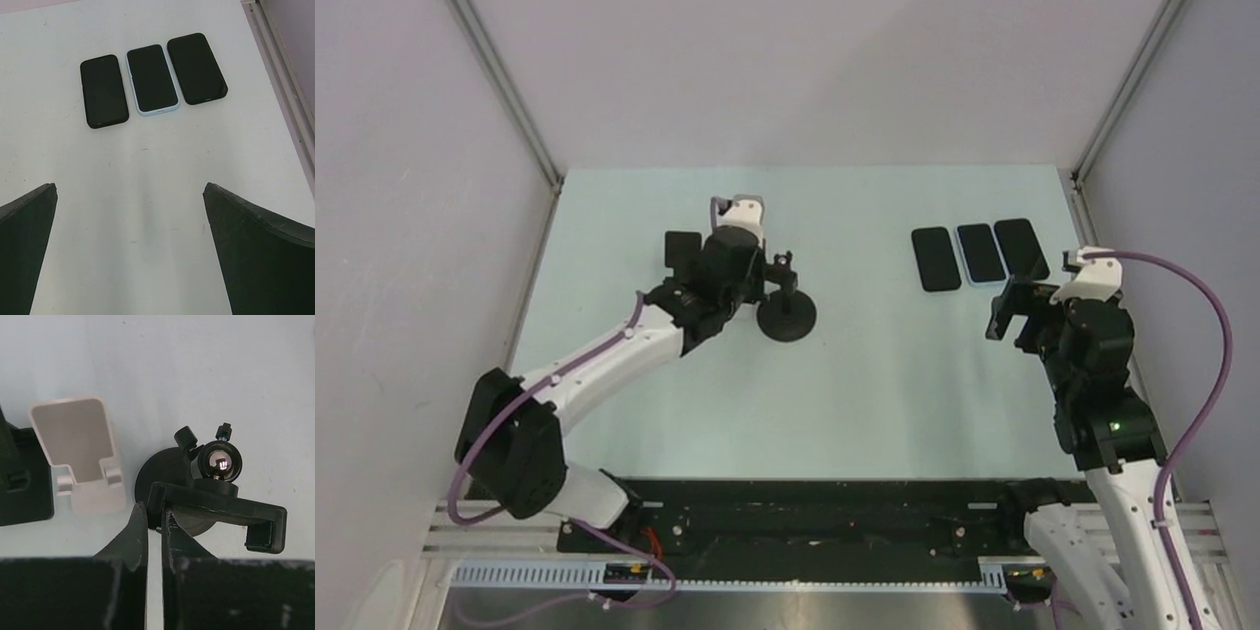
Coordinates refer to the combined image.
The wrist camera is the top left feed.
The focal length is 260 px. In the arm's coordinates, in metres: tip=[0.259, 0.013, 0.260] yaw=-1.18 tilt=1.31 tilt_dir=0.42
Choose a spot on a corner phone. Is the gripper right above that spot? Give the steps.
Corner phone: pixel (196, 68)
Spot straight below the gripper: (152, 239)
Error right in the image ≈ 0.093 m
Error up in the image ≈ 0.295 m
Image right, in the arm's axes = (cos(yaw), sin(yaw)) = (cos(-1.18), sin(-1.18)) = (0.381, -0.925)
Image up, in the arm's axes = (-sin(yaw), cos(yaw)) = (0.925, 0.381)
Move = error right * image right + error up * image up = 0.093 * (0.381, -0.925) + 0.295 * (0.925, 0.381) = (0.308, 0.026) m
Target = tip + move = (0.259, 0.013) + (0.308, 0.026) = (0.567, 0.039) m
Distance to move = sqrt(0.308^2 + 0.026^2) = 0.309 m
Lined up (within 0.02 m)? 0.309 >= 0.02, so no
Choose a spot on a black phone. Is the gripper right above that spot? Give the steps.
Black phone: pixel (103, 91)
Spot straight below the gripper: (152, 239)
Error right in the image ≈ -0.076 m
Error up in the image ≈ 0.260 m
Image right, in the arm's axes = (cos(yaw), sin(yaw)) = (cos(-1.18), sin(-1.18)) = (0.381, -0.925)
Image up, in the arm's axes = (-sin(yaw), cos(yaw)) = (0.925, 0.381)
Move = error right * image right + error up * image up = -0.076 * (0.381, -0.925) + 0.260 * (0.925, 0.381) = (0.212, 0.169) m
Target = tip + move = (0.259, 0.013) + (0.212, 0.169) = (0.471, 0.182) m
Distance to move = sqrt(0.212^2 + 0.169^2) = 0.271 m
Lined up (within 0.02 m)? 0.271 >= 0.02, so no
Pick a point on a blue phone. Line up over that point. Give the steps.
Blue phone: pixel (153, 79)
Spot straight below the gripper: (152, 239)
Error right in the image ≈ 0.016 m
Error up in the image ≈ 0.275 m
Image right, in the arm's axes = (cos(yaw), sin(yaw)) = (cos(-1.18), sin(-1.18)) = (0.381, -0.925)
Image up, in the arm's axes = (-sin(yaw), cos(yaw)) = (0.925, 0.381)
Move = error right * image right + error up * image up = 0.016 * (0.381, -0.925) + 0.275 * (0.925, 0.381) = (0.260, 0.090) m
Target = tip + move = (0.259, 0.013) + (0.260, 0.090) = (0.519, 0.103) m
Distance to move = sqrt(0.260^2 + 0.090^2) = 0.275 m
Lined up before moving (within 0.02 m)? 0.275 >= 0.02, so no
